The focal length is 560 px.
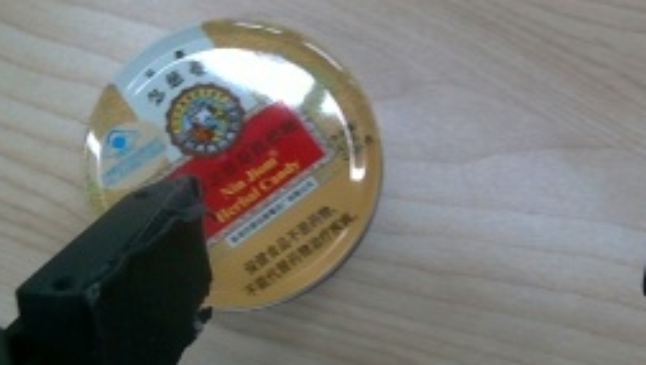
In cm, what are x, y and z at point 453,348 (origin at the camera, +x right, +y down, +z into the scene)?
(3.6, 4.5, 14.9)

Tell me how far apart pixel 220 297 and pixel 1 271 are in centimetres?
6.6

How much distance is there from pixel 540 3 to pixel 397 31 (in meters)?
0.045

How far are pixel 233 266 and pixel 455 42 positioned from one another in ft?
0.294

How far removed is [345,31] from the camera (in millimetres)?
160

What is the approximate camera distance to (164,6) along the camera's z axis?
0.162m

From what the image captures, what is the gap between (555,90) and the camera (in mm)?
157

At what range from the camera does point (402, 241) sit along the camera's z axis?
0.153 m

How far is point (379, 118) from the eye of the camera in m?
0.157

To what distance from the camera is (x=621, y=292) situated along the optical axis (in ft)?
0.491

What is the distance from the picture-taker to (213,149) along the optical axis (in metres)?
0.132

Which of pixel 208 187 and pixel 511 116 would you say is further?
pixel 511 116

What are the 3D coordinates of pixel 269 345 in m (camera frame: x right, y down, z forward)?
(-0.014, 0.043, 0.150)

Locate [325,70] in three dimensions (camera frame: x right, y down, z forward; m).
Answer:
(0.001, -0.027, 0.133)

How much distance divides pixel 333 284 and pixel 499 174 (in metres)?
0.056

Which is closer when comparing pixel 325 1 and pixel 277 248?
pixel 277 248

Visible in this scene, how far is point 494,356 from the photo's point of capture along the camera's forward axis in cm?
14.8

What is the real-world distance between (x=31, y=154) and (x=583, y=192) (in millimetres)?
153

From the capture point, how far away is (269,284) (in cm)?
12.8

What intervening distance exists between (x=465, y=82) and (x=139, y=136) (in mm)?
89

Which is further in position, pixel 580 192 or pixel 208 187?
pixel 580 192
